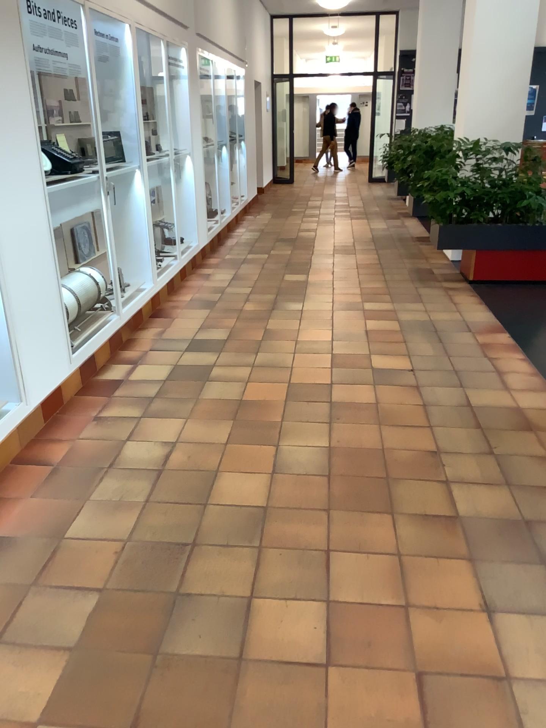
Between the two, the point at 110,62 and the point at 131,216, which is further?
the point at 131,216

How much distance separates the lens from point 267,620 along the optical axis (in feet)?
6.21

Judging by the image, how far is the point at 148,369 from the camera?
151 inches

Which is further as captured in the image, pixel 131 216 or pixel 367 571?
pixel 131 216

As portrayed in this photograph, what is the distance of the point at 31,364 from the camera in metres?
3.00

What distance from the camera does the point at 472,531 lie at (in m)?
2.28

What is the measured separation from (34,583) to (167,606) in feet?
1.59

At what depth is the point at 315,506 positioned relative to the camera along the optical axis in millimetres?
2457

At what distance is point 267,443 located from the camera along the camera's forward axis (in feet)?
9.61

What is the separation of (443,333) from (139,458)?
2.49 m

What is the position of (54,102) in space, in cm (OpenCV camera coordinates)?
(-146, -170, 404)

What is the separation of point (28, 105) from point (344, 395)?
2.18m

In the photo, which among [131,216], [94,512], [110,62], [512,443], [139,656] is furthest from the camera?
[131,216]

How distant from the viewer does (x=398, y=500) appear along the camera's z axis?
2475 millimetres

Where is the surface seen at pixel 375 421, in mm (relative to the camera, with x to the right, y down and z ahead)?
(538, 337, 3125)

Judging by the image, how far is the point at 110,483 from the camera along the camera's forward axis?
2.63m

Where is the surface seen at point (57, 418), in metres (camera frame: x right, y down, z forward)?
(-1.16, 0.33, 3.25)

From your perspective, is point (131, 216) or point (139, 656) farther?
point (131, 216)

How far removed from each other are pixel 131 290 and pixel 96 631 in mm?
2930

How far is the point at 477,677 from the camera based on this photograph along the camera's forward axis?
1.70 meters

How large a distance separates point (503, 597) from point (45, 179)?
3.10 meters

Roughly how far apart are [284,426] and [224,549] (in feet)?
3.15

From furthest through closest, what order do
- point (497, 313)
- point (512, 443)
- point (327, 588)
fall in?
point (497, 313) > point (512, 443) > point (327, 588)
